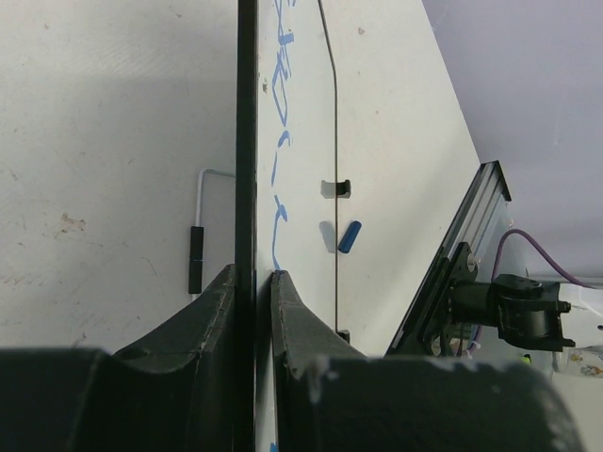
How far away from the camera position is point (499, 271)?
0.78m

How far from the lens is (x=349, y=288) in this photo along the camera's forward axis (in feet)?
1.50

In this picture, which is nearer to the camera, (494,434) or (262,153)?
(494,434)

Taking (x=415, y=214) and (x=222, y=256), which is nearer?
(x=222, y=256)

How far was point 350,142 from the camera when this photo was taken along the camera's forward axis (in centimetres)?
47.0

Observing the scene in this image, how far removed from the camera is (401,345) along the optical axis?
52.9cm

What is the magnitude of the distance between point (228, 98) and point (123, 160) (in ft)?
0.37

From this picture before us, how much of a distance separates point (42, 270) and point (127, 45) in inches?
6.65

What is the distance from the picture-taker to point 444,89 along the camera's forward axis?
647mm

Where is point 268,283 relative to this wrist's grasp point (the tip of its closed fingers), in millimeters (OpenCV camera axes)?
(6, 0, -17)

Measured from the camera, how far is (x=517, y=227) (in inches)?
33.42

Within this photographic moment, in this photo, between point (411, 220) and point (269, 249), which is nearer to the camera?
point (269, 249)

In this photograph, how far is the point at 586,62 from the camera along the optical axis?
60.6 centimetres

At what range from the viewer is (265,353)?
122 mm

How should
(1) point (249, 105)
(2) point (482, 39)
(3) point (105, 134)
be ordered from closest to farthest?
1. (1) point (249, 105)
2. (3) point (105, 134)
3. (2) point (482, 39)

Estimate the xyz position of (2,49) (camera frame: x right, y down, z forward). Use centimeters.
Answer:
(-17.9, -10.6, 23.0)

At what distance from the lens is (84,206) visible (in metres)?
0.26

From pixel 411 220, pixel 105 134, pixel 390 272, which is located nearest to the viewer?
pixel 105 134

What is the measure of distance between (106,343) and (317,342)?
0.23 metres

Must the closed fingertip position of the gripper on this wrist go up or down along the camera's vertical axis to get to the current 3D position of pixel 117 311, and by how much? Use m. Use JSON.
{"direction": "down", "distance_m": 0.040}

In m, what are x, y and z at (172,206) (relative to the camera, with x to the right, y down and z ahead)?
(-0.099, -0.015, 0.307)

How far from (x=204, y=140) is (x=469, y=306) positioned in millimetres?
441

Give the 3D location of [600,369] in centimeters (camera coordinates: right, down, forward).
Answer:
(62.7, 30.2, 89.4)

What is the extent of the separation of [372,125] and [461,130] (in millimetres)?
256

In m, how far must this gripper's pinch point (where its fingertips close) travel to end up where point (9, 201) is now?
0.18

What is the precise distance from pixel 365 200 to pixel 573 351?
72.4 cm

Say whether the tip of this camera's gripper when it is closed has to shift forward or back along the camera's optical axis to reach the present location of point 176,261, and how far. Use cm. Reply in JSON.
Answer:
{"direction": "forward", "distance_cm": 15.8}
